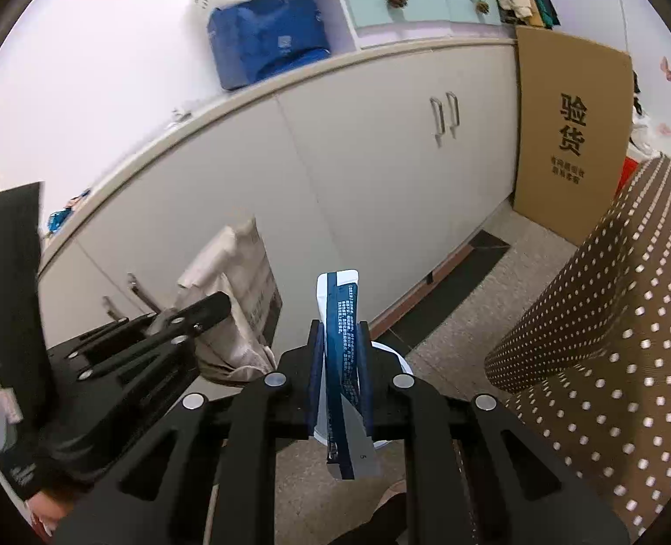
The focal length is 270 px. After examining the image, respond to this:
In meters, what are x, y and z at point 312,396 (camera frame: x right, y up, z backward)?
(-0.007, -0.038, -0.077)

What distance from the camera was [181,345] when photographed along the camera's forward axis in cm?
9.7

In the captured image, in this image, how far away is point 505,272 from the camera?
33.41 inches

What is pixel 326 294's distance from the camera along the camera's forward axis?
133 millimetres

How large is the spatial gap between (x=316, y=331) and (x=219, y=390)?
62.0 cm

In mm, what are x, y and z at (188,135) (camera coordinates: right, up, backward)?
(-203, 185, -295)

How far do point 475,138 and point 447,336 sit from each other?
614 millimetres

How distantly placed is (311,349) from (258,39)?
0.57 meters

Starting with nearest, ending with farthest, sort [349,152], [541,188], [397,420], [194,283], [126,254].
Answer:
[397,420] → [194,283] → [126,254] → [349,152] → [541,188]

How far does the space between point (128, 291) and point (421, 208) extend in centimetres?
67.6

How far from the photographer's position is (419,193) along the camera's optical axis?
63.1 cm

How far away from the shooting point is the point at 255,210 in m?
0.42

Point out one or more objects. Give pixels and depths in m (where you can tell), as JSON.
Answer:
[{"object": "white bin", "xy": [395, 355]}, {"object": "grey cabinet", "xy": [338, 168], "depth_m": 0.466}, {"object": "flattened blue-and-white carton", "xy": [341, 325], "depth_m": 0.119}]

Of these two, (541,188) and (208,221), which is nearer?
(208,221)

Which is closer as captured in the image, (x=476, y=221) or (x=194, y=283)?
(x=194, y=283)

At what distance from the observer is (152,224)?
325 millimetres

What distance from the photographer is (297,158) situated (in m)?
0.41

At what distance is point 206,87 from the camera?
0.59 m
